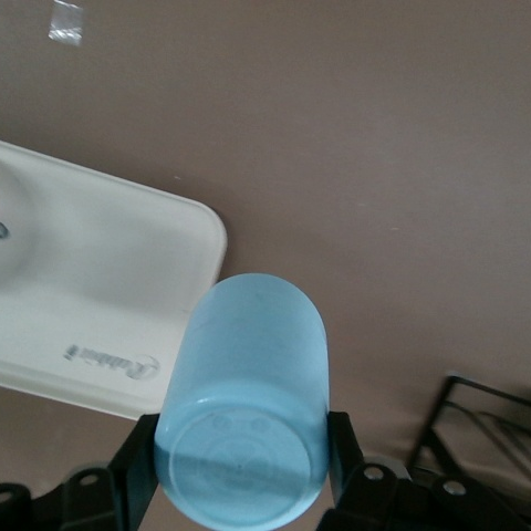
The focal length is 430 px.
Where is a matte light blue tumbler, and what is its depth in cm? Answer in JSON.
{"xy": [242, 430], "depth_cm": 12.7}
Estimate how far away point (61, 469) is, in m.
0.432
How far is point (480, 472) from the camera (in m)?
0.453
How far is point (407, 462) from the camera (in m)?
0.445
